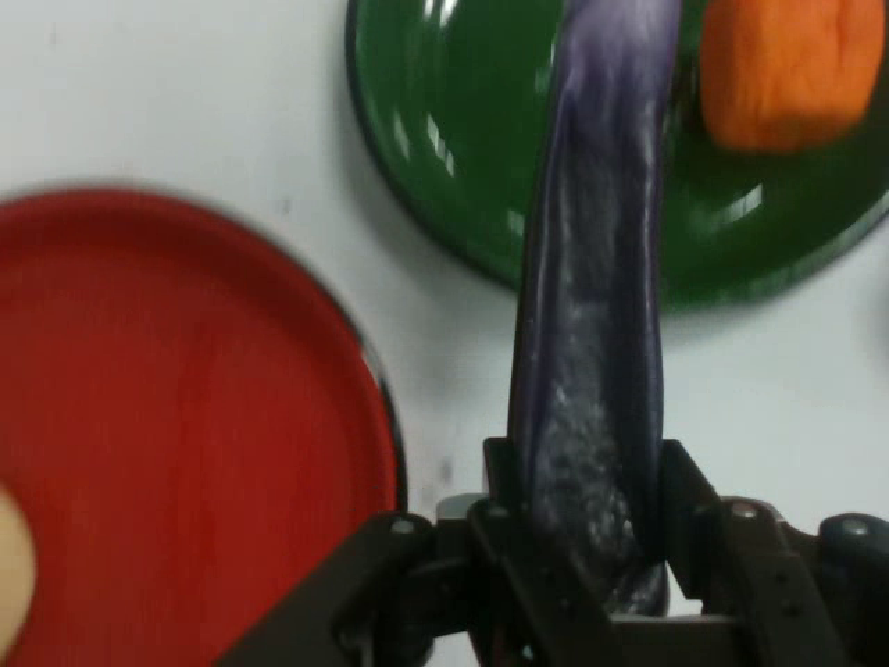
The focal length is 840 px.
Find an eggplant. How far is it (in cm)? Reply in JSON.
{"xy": [588, 374], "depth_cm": 17.3}
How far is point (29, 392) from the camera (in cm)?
32.9
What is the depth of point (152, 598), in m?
0.32
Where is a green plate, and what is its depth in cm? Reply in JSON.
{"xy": [449, 75], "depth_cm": 33.6}
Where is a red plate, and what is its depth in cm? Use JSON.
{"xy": [199, 431], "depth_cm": 32.6}
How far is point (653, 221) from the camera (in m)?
0.18
